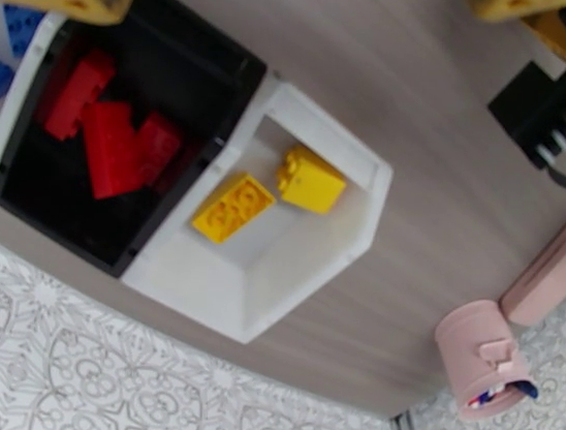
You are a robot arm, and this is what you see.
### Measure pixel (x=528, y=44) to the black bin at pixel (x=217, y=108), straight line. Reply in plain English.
Somewhere around 250 millimetres.

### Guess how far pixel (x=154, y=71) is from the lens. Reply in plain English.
Its depth is about 288 millimetres.

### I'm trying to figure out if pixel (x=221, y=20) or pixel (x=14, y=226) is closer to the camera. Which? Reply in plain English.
Pixel (x=221, y=20), by the look of it.

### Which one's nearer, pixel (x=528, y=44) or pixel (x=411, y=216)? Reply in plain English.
Pixel (x=528, y=44), by the look of it.

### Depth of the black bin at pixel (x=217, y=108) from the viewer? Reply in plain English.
I'd say 271 millimetres.

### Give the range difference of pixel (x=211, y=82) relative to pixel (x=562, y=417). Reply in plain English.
Just about -174 millimetres.

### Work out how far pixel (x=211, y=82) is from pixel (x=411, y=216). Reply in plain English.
approx 213 millimetres

